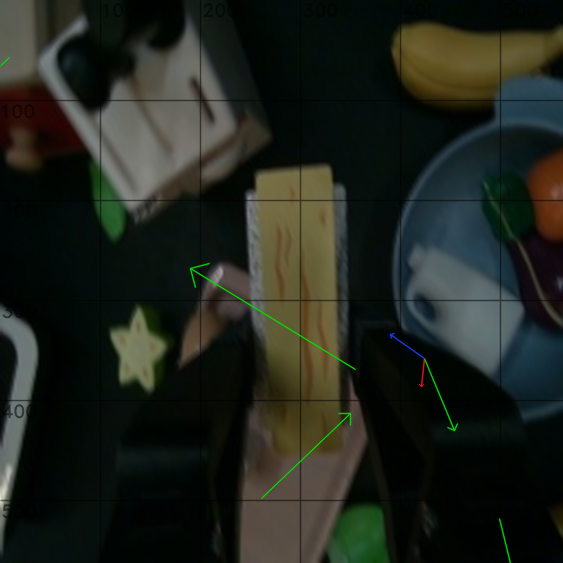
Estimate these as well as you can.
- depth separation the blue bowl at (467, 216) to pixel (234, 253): 4.7 cm
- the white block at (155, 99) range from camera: 16.4 cm
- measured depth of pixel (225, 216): 27.4 cm
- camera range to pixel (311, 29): 25.4 cm
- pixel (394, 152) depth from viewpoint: 24.0 cm
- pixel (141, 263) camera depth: 29.3 cm
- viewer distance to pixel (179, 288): 28.5 cm
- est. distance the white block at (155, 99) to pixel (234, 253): 12.2 cm
